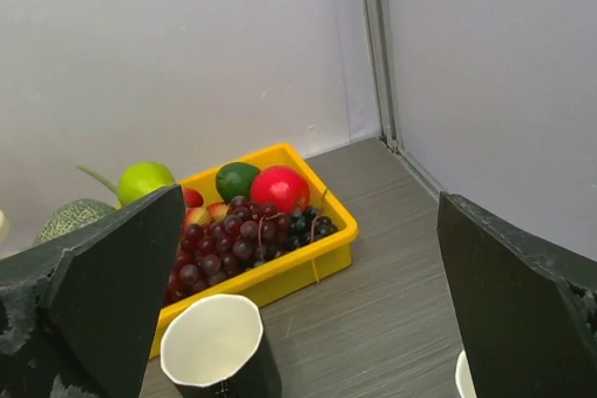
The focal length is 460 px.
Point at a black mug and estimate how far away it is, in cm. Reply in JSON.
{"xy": [216, 353], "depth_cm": 36.9}
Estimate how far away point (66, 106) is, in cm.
65.9
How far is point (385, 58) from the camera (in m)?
0.74
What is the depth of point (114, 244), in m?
0.10
